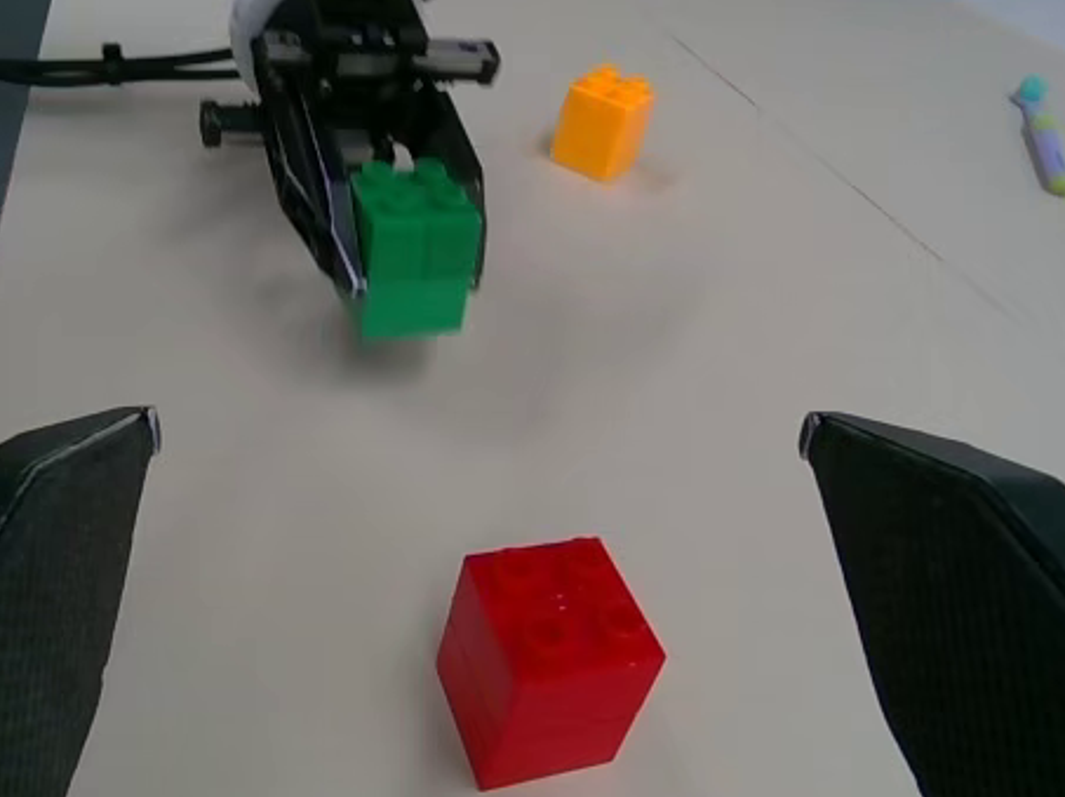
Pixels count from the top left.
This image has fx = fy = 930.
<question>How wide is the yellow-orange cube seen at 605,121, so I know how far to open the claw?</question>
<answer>1.6 inches.</answer>
